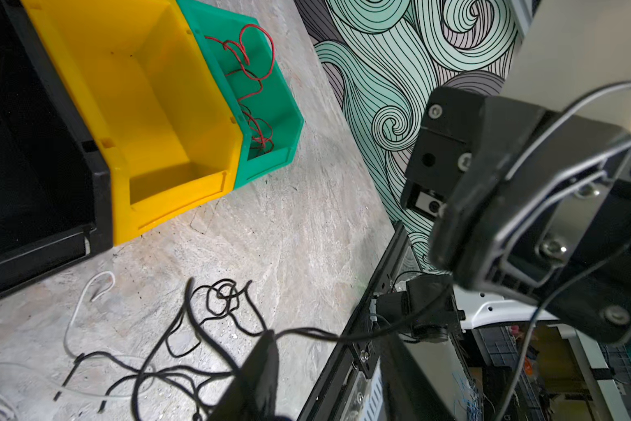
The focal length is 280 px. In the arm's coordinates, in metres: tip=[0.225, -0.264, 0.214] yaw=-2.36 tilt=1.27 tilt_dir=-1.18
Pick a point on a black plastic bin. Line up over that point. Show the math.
Black plastic bin: at (26, 197)
Where the gripper would land: (107, 371)
Error right in the picture ≈ -0.089 m
Error up in the picture ≈ 0.094 m
Picture right, in the arm's axes = (cos(yaw), sin(yaw)) = (cos(-2.36), sin(-2.36)) = (-0.710, -0.704)
Picture up, in the arm's axes = (-sin(yaw), cos(yaw)) = (0.704, -0.710)
Move = error right × picture right + error up × picture up = -0.089 × (-0.710, -0.704) + 0.094 × (0.704, -0.710) = (0.129, -0.004) m
New position = tip + move = (0.225, -0.264) + (0.129, -0.004) = (0.354, -0.268) m
Distance to move = √(0.129² + (-0.004)²) = 0.129 m
Lined up before moving (within 0.02 m)? 0.129 ≥ 0.02, so no
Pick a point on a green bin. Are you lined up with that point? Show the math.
Green bin: at (272, 106)
Where the gripper would land: (107, 371)
Error right in the picture ≈ 0.070 m
Error up in the picture ≈ 0.289 m
Picture right, in the arm's axes = (cos(yaw), sin(yaw)) = (cos(-2.36), sin(-2.36)) = (-0.710, -0.704)
Picture up, in the arm's axes = (-sin(yaw), cos(yaw)) = (0.704, -0.710)
Move = error right × picture right + error up × picture up = 0.070 × (-0.710, -0.704) + 0.289 × (0.704, -0.710) = (0.154, -0.254) m
New position = tip + move = (0.225, -0.264) + (0.154, -0.254) = (0.379, -0.518) m
Distance to move = √(0.154² + (-0.254)²) = 0.297 m
Lined up (within 0.02 m)? 0.297 ≥ 0.02, so no
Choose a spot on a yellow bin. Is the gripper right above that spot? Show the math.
Yellow bin: at (119, 41)
Where the gripper would land: (107, 371)
Error right in the picture ≈ -0.096 m, after correcting for the viewing angle (in raw pixels, the point is right of the landing spot)
Error up in the picture ≈ 0.249 m
Picture right, in the arm's axes = (cos(yaw), sin(yaw)) = (cos(-2.36), sin(-2.36)) = (-0.710, -0.704)
Picture up, in the arm's axes = (-sin(yaw), cos(yaw)) = (0.704, -0.710)
Move = error right × picture right + error up × picture up = -0.096 × (-0.710, -0.704) + 0.249 × (0.704, -0.710) = (0.243, -0.109) m
New position = tip + move = (0.225, -0.264) + (0.243, -0.109) = (0.468, -0.373) m
Distance to move = √(0.243² + (-0.109)²) = 0.266 m
Lined up (within 0.02 m)? 0.266 ≥ 0.02, so no
